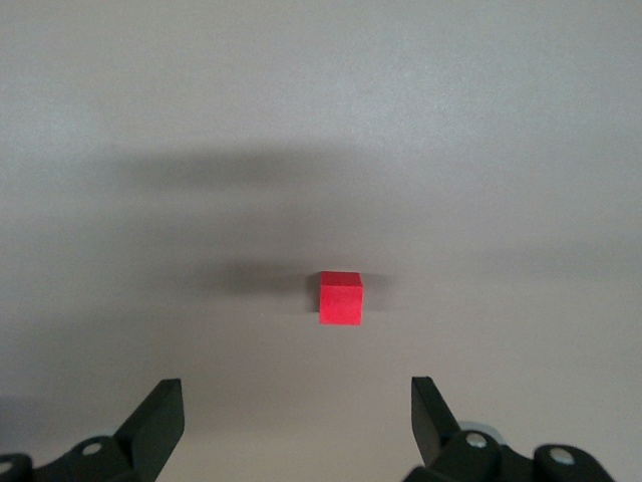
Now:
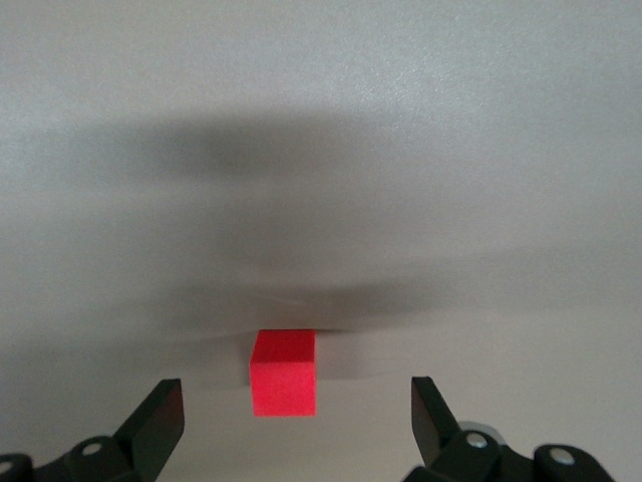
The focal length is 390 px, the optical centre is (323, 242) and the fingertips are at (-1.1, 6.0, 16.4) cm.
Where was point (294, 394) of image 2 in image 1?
[348, 309]
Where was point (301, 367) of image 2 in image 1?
[354, 289]
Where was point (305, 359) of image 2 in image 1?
[357, 285]
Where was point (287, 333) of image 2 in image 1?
[342, 273]
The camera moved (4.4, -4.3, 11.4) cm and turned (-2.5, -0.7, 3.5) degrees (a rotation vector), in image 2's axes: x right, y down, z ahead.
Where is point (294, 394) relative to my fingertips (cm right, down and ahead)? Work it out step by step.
In image 1: (348, 309)
Lens distortion: small
Without the rotation = (348, 309) rotated by (2.5, 0.7, -3.5) degrees = (356, 290)
Shift in y = 290 - 394 = -104 px
Pixels from centre = 290 - 242 = 48 px
Depth = (focal length * move down - pixels from centre * move ahead) / shift = (390 * (-4.3) - 48 * 11.4) / (-104) = (-1677 - 547.2) / (-104) = -2224.2 / (-104) = 21.4 cm
Right of the camera = (x - centre x) * depth / focal length = (294 - 323) * 21.4 / 390 = -1.6 cm
Down from the camera = (y - centre y) * depth / focal length = (394 - 242) * 21.4 / 390 = 8.3 cm
Offset = (right, down, depth) - fingertips = (-1.6, 8.3, 21.4) - (-1.1, 6.0, 16.4) = (-0.5, 2.3, 5.0) cm
Between the fingers? no
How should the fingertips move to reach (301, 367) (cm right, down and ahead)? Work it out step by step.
In image 1: (354, 289)
Lens distortion: small
Without the rotation = (354, 289) rotated by (2.5, 0.7, -3.5) degrees = (361, 270)
Shift in y = 270 - 367 = -97 px
Pixels from centre = 270 - 242 = 28 px
Depth = (focal length * move down - pixels from centre * move ahead) / shift = (390 * (-4.3) - 28 * 11.4) / (-97) = (-1677 - 319.2) / (-97) = -1996.2 / (-97) = 20.6 cm
Right of the camera = (x - centre x) * depth / focal length = (301 - 323) * 20.6 / 390 = -1.2 cm
Down from the camera = (y - centre y) * depth / focal length = (367 - 242) * 20.6 / 390 = 6.6 cm
Offset = (right, down, depth) - fingertips = (-1.2, 6.6, 20.6) - (-1.1, 6.0, 16.4) = (-0.1, 0.6, 4.2) cm
Between the fingers? no
